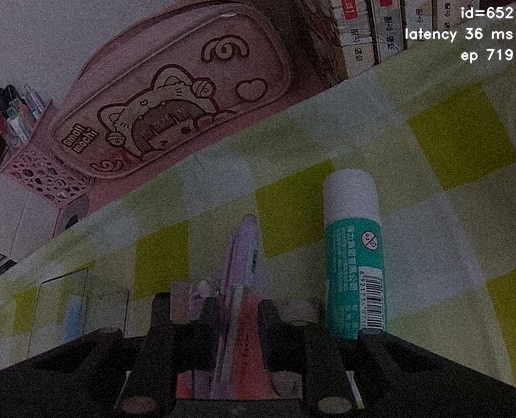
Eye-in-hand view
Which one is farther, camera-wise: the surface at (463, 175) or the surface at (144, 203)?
the surface at (144, 203)
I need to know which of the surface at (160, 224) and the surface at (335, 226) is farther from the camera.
the surface at (160, 224)
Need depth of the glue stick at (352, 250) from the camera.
0.147 m
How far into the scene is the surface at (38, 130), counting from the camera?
0.296 m
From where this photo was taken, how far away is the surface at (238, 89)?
0.256 m
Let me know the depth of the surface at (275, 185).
0.226 m
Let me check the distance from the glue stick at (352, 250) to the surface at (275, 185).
0.092 m
